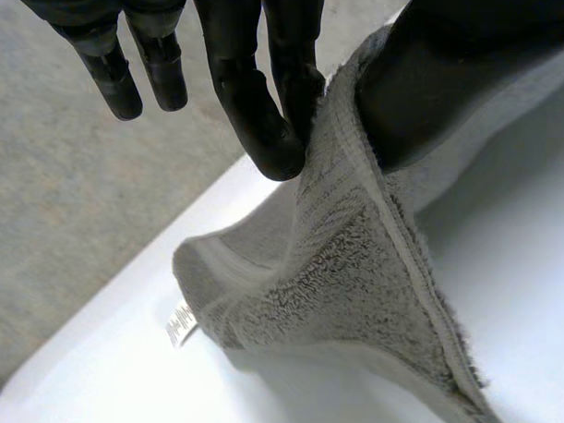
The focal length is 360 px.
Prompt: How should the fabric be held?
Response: Pinch it firmly by the edge.

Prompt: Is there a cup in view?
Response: No, there's no cup.

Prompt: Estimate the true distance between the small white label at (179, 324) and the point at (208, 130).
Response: 43.9 cm

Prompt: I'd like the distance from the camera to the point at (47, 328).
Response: 61.4 cm

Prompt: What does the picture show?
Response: A black robotic hand pinches a gray towel over a white surface, with a speckled gray-brown floor beyond it.

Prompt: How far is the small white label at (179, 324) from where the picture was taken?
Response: 38.1 cm

